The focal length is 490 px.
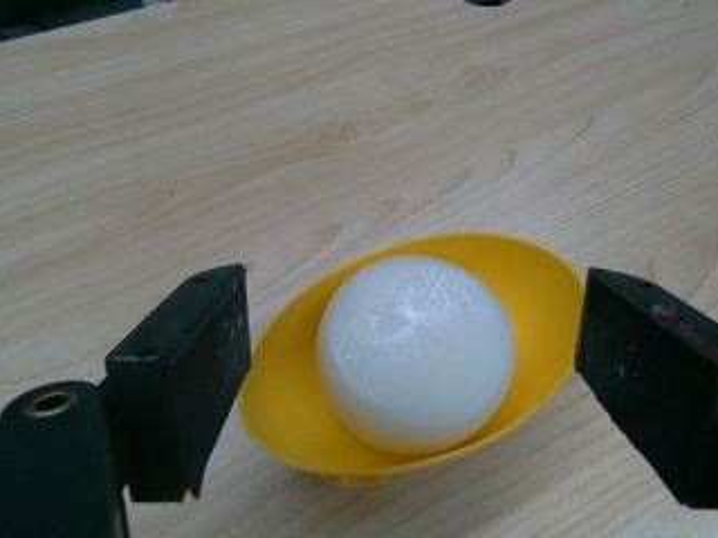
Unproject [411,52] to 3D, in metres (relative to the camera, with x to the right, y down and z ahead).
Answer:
(0.036, -0.148, 0.332)

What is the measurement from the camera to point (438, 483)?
7.53 inches

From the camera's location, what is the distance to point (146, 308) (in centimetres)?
22.8

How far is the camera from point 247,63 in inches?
12.68

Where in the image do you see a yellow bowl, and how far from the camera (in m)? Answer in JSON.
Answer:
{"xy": [535, 288], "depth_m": 0.186}

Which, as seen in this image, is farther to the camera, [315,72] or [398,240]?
[315,72]

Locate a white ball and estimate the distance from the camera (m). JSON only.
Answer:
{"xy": [413, 348], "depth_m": 0.151}

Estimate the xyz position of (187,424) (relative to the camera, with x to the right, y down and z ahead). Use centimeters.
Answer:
(-2.5, 2.3, 7.1)

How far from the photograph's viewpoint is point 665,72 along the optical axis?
12.98 inches

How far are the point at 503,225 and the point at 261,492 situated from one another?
17.3 centimetres

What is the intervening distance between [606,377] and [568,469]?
5.06 inches

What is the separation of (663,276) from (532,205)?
0.074 metres

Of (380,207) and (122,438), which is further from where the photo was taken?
(380,207)

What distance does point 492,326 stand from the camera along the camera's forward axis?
155 mm

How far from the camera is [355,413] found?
0.150 metres

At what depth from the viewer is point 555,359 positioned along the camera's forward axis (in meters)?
0.167

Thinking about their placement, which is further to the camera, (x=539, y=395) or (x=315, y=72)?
(x=315, y=72)

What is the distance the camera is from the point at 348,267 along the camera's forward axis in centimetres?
17.9

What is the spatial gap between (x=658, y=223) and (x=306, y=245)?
0.625ft
